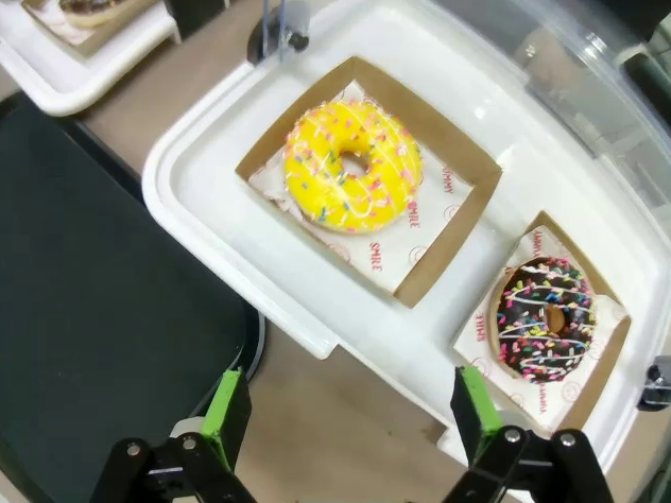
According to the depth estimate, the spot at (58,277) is 0.235m from the camera.
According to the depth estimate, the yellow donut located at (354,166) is 0.260m from the camera.
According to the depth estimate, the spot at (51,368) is 0.222m from the camera.
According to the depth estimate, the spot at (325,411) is 0.247m from the camera.
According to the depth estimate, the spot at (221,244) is 0.239m from the camera.
